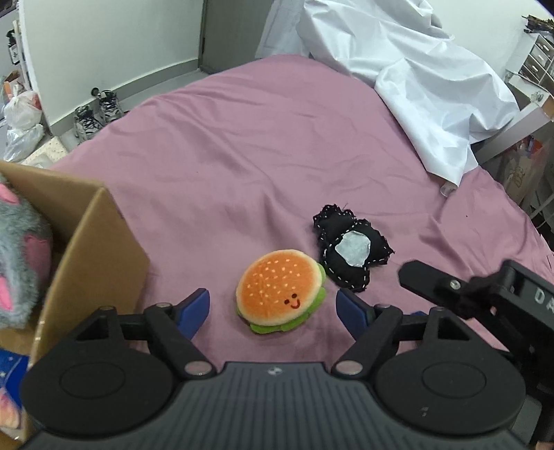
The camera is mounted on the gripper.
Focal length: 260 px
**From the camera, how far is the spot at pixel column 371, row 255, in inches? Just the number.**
7.5

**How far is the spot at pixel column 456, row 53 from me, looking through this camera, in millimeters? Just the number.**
384

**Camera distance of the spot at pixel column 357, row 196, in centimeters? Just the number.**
25.0

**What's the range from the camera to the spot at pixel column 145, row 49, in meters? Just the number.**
0.921

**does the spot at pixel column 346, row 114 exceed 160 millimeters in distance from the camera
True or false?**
true

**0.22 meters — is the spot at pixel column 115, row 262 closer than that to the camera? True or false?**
true

